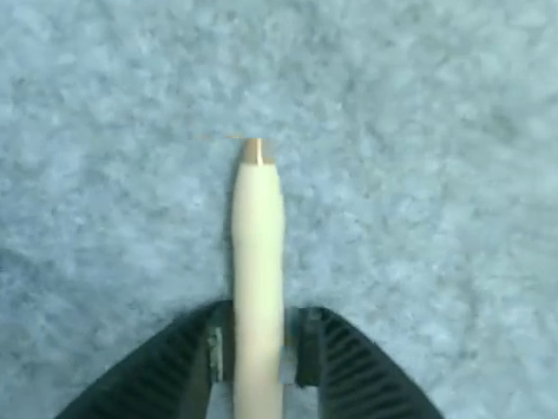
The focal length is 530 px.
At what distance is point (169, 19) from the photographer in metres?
0.09

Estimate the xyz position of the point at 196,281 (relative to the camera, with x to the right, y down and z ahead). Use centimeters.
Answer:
(-1.7, 1.5, 10.7)

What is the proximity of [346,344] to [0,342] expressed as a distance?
0.07 m

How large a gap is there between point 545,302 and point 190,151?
80mm

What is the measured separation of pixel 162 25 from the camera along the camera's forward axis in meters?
0.09

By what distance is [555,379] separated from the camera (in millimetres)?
117

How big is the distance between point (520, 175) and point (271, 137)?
0.162 ft

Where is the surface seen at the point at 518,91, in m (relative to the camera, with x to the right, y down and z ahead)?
(0.045, -0.022, 0.101)

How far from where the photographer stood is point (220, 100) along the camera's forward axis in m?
0.10

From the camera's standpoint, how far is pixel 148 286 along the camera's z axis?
0.11 metres

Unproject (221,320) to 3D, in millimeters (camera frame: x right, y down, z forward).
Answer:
(-11, 22, 104)

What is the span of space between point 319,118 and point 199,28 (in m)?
0.03

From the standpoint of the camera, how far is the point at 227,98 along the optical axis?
0.322 ft

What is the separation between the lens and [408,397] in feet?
0.30

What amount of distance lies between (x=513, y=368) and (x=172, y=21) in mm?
100

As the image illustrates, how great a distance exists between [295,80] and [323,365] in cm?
5.2

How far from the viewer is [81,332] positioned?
108 mm

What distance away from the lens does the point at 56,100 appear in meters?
0.10
